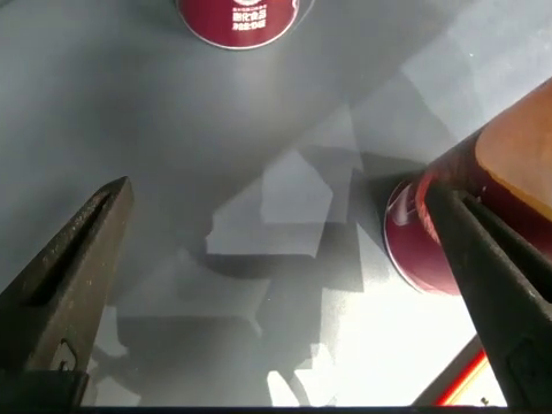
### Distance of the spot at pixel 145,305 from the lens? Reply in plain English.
The spot at pixel 145,305 has a depth from the camera of 18.8 cm.

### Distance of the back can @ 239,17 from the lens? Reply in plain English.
The back can @ 239,17 has a depth from the camera of 20.2 cm.

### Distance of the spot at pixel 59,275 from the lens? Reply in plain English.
The spot at pixel 59,275 has a depth from the camera of 8.8 cm.

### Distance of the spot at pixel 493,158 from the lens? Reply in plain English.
The spot at pixel 493,158 has a depth from the camera of 12.5 cm.

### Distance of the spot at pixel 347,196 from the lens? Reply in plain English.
The spot at pixel 347,196 has a depth from the camera of 22.0 cm.

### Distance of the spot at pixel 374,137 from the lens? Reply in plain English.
The spot at pixel 374,137 has a depth from the camera of 23.1 cm.

